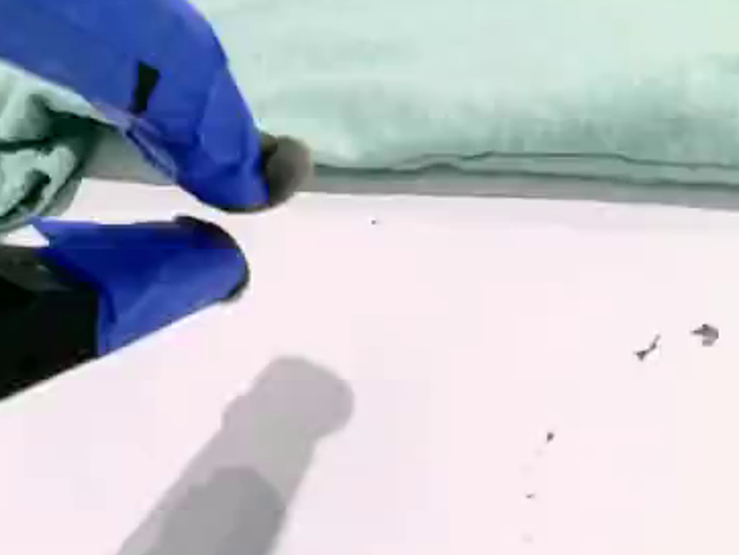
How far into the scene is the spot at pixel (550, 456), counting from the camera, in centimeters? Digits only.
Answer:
13.3
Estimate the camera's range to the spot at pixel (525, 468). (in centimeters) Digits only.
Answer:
13.2
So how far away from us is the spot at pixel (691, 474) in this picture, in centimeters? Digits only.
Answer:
12.2
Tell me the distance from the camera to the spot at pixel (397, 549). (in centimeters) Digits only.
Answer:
13.1
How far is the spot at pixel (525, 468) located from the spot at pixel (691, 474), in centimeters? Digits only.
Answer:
2.3
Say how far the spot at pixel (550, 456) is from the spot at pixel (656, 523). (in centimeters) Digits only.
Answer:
1.9
